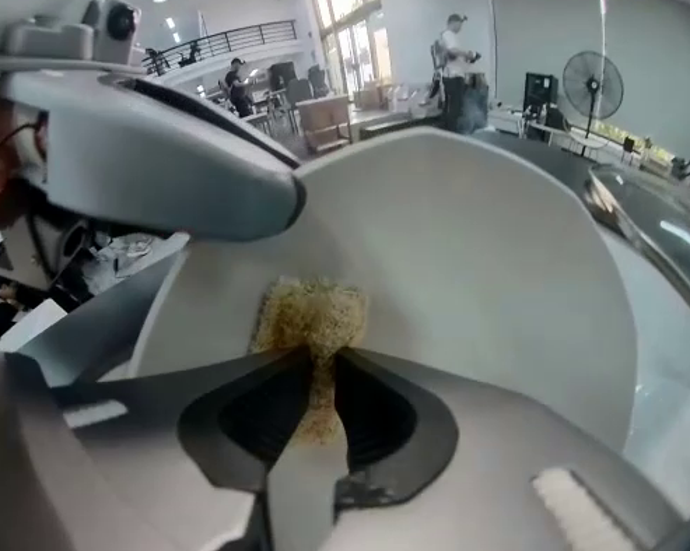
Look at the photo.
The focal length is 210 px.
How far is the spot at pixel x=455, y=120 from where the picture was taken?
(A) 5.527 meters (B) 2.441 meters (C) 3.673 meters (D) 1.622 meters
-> B
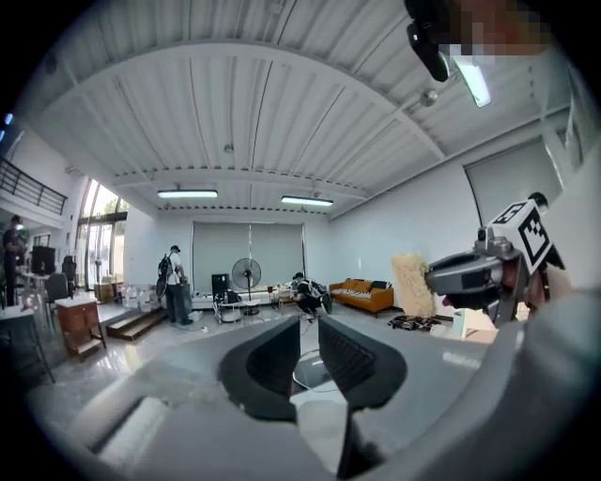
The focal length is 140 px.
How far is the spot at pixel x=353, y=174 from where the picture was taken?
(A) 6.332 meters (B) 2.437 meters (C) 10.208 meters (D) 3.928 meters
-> B
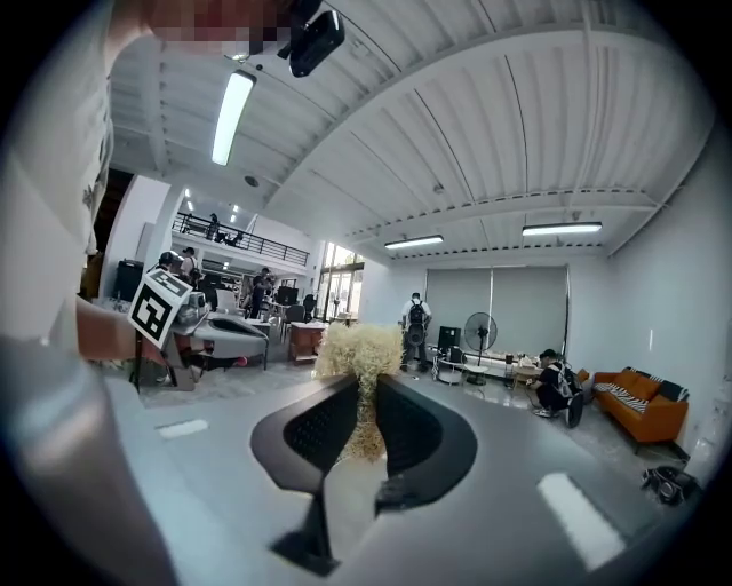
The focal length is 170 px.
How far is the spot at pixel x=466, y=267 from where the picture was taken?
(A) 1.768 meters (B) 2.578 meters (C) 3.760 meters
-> C
